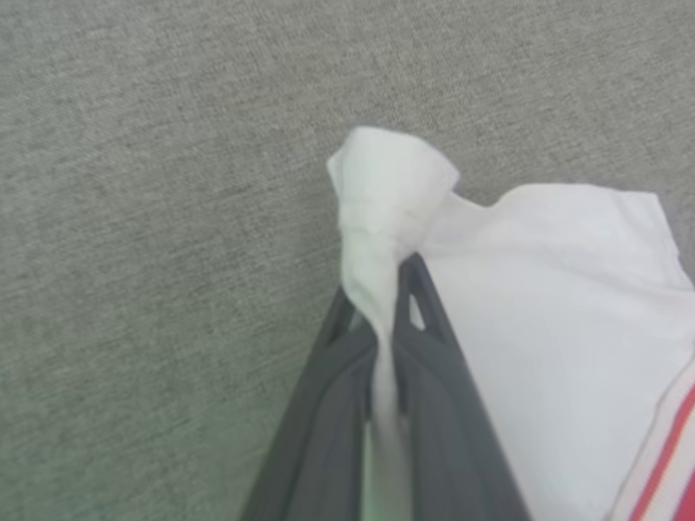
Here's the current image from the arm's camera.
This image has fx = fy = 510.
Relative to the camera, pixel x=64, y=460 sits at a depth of 119 millimeters.
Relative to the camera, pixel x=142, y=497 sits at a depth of 119 millimeters.
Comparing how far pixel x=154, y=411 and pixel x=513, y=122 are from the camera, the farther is pixel x=513, y=122.
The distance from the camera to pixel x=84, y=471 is 119 millimeters.
